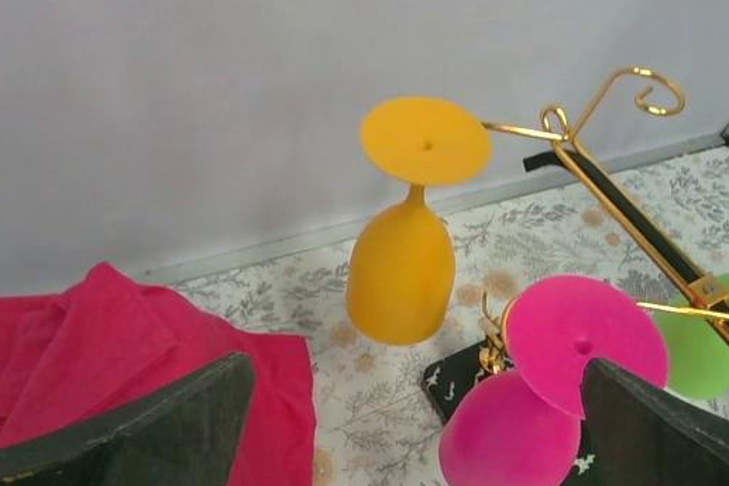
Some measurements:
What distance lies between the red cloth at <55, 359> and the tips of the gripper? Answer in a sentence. Right now, the red cloth at <55, 359> is 13.4 inches from the gripper tips.
